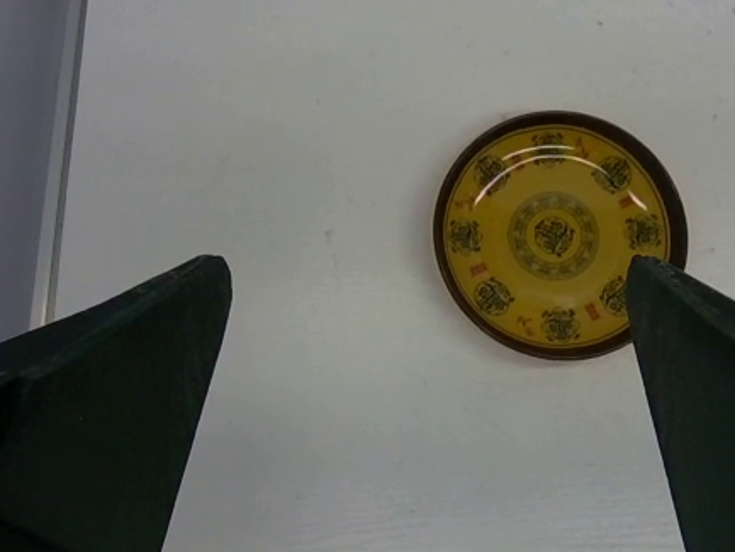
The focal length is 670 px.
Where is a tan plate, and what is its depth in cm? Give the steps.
Location: (554, 197)
Opposite edges: (484, 330), (627, 134)
Size in the image = √((627 - 484)² + (330 - 134)²) = 243 px
True size ≈ 15.1 cm
Distance from the camera = focal length × true size / size in the image = 670 × 15.1 / 243 = 41.6 cm
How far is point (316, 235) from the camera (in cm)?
42.8
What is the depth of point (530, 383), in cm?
40.2
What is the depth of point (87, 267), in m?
0.428
